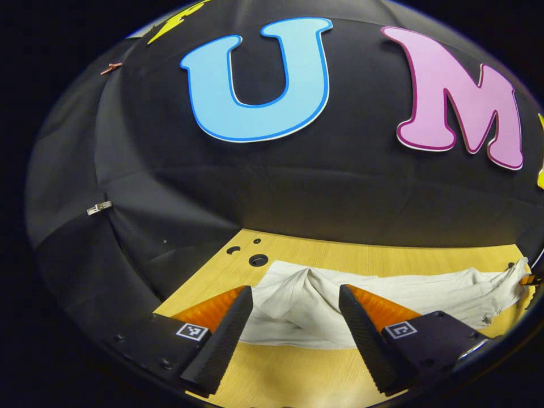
- Please compute the straight-line distance between the white trousers at (385, 289) and the surface at (208, 199).
A: 5.1 in
B: 13.2 in
C: 21.2 in
D: 8.2 in
- C
- What's the camera depth reading for the surface at (210, 131)?
A: 13.2 in
B: 33.2 in
C: 21.0 in
- A
- Let me know the depth of the white trousers at (385, 289).
A: 11.7 in
B: 6.4 in
- A
- For my depth test, please say which of the surface at (372, 204) and the surface at (273, 237) is the farther object.
A: the surface at (273, 237)
B: the surface at (372, 204)
- A
- Given the surface at (208, 199) and the surface at (200, 126), return the one closer to the camera.
A: the surface at (208, 199)
B: the surface at (200, 126)
- B
- Checking: how far is the surface at (370, 272) from my camera right now?
A: 25.0 in
B: 14.2 in
- B
- From the camera's point of view, is the surface at (338, 224) more than 36 in away?
A: No
B: Yes
- A
